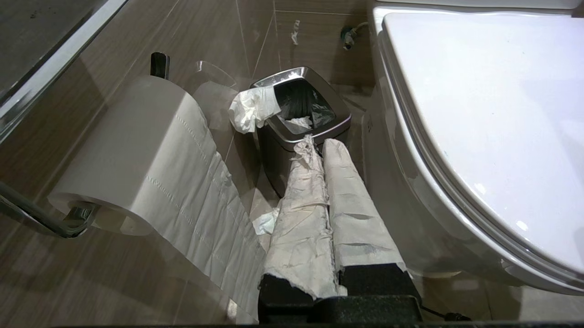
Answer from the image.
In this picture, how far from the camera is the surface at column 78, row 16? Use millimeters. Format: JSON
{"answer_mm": 101}
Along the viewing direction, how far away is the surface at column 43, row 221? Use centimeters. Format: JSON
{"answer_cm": 13.8}
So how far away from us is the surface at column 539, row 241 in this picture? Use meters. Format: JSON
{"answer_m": 0.313}
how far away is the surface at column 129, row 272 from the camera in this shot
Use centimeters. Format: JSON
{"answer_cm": 32.4}
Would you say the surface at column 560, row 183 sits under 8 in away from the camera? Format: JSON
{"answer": false}
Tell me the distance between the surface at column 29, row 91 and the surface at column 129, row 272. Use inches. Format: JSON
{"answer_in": 11.5}
